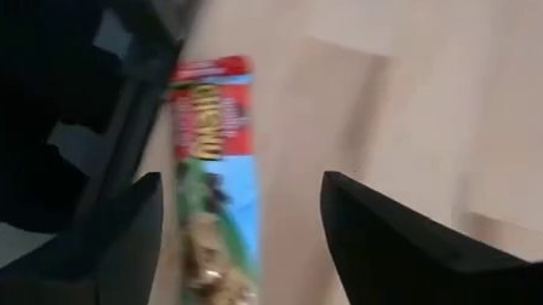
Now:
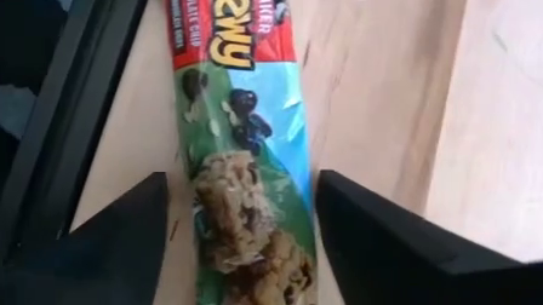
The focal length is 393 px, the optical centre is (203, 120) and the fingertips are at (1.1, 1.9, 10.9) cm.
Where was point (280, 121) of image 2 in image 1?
[239, 194]
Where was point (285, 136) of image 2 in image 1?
[242, 204]
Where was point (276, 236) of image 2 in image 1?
[229, 268]
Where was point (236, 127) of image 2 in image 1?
[208, 197]
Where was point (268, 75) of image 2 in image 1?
[232, 164]
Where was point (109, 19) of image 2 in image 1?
[137, 120]
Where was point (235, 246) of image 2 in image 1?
[199, 272]
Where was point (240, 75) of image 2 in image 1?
[212, 164]
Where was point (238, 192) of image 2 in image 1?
[204, 239]
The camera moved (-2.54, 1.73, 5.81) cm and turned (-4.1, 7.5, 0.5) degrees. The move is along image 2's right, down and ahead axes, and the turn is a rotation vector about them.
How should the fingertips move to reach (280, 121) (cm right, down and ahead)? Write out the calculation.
Match in image 1: (239, 194)
Lens distortion: small
Without the rotation = (239, 194) rotated by (4.1, -7.5, -0.5) degrees = (188, 165)
Disparity in x = 188 − 280 = -92 px
Pixels from centre = 188 − 203 = -15 px
Depth = (focal length × move right − pixels from centre × move ahead) ÷ disparity = (393 × (-2.54) − (-15) × 5.81) ÷ (-92) = (-998.22 − (-87.15)) ÷ (-92) = -911.07 ÷ (-92) = 9.9 cm
Right of the camera = (x − centre x) × depth ÷ focal length = (280 − 203) × 9.9 ÷ 393 = 1.9 cm
Down from the camera = (y − centre y) × depth ÷ focal length = (121 − 120) × 9.9 ÷ 393 = 0.0 cm
Offset = (right, down, depth) − fingertips = (1.9, 0.0, 9.9) − (1.1, 1.9, 10.9) = (0.8, -1.9, -1.0) cm
Between the fingers? no
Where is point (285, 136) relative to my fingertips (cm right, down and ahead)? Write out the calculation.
Match in image 1: (242, 204)
Lens distortion: small
Without the rotation = (242, 204) rotated by (4.1, -7.5, -0.5) degrees = (191, 175)
Disparity in x = 191 − 285 = -94 px
Pixels from centre = 191 − 203 = -12 px
Depth = (focal length × move right − pixels from centre × move ahead) ÷ disparity = (393 × (-2.54) − (-12) × 5.81) ÷ (-94) = (-998.22 − (-69.72)) ÷ (-94) = -928.5 ÷ (-94) = 9.9 cm
Right of the camera = (x − centre x) × depth ÷ focal length = (285 − 203) × 9.9 ÷ 393 = 2.1 cm
Down from the camera = (y − centre y) × depth ÷ focal length = (136 − 120) × 9.9 ÷ 393 = 0.4 cm
Offset = (right, down, depth) − fingertips = (2.1, 0.4, 9.9) − (1.1, 1.9, 10.9) = (1.0, -1.5, -1.0) cm
Between the fingers? maybe
